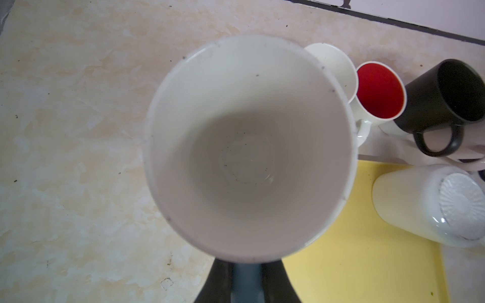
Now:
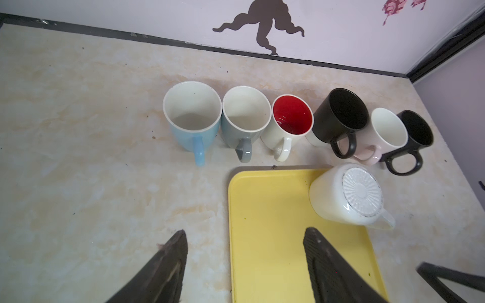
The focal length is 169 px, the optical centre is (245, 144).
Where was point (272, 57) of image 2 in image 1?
[343, 11]
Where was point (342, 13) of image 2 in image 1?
out of view
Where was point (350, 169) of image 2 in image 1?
[452, 174]
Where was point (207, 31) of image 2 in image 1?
out of view
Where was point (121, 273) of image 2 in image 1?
[165, 241]
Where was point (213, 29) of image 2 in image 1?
out of view
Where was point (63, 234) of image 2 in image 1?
[110, 192]
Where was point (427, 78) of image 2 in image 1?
out of view
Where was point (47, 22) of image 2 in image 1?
out of view
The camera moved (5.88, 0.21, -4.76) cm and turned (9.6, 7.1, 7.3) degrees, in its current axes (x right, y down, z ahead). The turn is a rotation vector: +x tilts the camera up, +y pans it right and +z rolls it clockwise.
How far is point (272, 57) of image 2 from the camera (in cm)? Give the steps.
In image 1: (343, 11)
Lens distortion: small, but non-square pixels can throw off triangulation
Depth by eye ~ 50.7 cm
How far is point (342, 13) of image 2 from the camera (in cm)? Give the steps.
In image 1: out of view, so can't triangulate
Depth by eye ~ 44.6 cm
